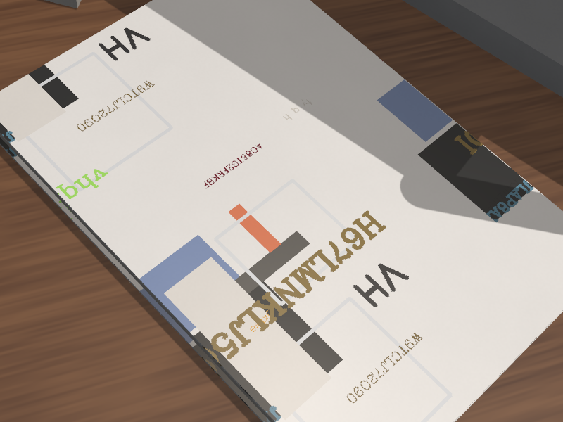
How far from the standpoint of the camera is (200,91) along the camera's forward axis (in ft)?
1.028

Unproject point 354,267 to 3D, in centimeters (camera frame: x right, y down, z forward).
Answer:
(2.2, 1.7, 28.5)

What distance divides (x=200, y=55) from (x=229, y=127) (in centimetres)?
3.2

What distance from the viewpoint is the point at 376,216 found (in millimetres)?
295

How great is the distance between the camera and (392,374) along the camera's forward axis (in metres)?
0.268

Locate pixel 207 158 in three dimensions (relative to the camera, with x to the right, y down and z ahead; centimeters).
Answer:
(-2.4, -1.7, 30.0)

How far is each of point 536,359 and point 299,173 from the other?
94 mm

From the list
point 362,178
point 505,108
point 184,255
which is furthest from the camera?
point 505,108

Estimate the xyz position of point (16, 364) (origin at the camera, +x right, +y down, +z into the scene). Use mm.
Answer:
(-76, 44, 268)

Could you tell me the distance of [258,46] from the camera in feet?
1.070

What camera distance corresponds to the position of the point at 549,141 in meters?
0.330

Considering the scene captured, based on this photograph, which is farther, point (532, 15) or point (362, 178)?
point (532, 15)

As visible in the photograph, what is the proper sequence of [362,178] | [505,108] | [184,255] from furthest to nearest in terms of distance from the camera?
[505,108]
[362,178]
[184,255]

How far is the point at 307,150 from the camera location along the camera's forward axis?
30.6 cm

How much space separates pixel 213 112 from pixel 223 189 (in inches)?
1.19

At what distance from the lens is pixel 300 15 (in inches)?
13.21

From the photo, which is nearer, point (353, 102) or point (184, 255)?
point (184, 255)

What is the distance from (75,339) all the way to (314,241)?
3.04 inches

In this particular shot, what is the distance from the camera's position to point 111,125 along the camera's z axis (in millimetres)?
302

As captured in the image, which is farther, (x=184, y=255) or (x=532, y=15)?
(x=532, y=15)

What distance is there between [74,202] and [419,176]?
11.1 cm

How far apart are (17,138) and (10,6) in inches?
2.58

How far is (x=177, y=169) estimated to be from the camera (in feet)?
0.972
